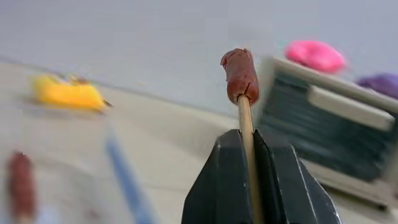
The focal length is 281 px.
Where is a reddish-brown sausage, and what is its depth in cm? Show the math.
Pixel: (241, 76)
Edge pixels: (226, 80), (255, 74)
Size in pixels = sqrt((255 - 226)^2 + (80 - 74)^2) = 30 px
Actual size ≈ 1.4 cm
Distance from the camera = focal length * actual size / size in pixels = 281 * 1.4 / 30 = 13.1 cm
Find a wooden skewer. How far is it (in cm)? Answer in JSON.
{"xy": [247, 127], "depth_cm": 9.8}
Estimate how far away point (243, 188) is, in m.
0.06
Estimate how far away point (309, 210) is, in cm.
6.2
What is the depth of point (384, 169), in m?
0.46
